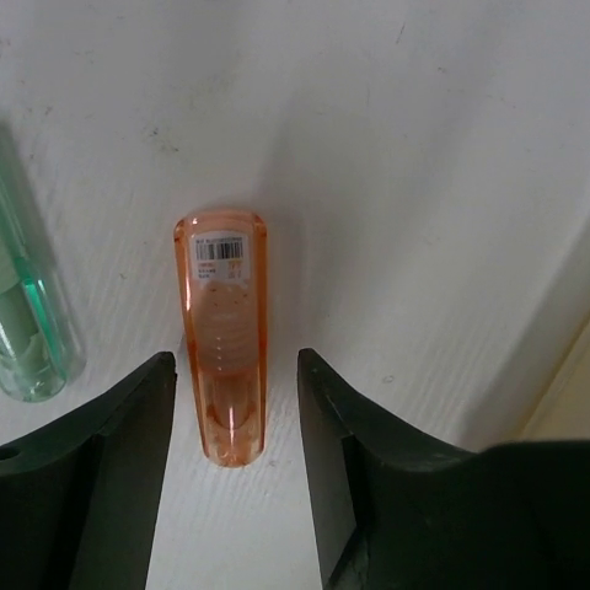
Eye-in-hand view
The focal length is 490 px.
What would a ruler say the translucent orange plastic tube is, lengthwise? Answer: around 8.3 cm
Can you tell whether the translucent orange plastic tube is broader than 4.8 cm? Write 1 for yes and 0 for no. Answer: 0
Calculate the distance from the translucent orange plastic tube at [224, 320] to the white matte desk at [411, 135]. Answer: around 7.8 cm
